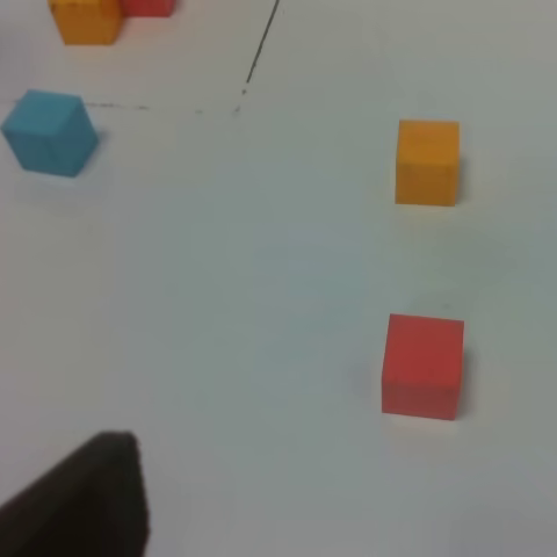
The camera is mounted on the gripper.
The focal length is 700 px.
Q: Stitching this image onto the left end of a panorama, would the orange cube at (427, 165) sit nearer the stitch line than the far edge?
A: Yes.
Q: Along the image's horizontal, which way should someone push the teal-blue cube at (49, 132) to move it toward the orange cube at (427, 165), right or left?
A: Right.
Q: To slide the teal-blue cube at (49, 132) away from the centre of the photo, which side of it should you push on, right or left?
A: Right.
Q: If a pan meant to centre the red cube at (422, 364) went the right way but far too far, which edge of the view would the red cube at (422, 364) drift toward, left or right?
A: Left.
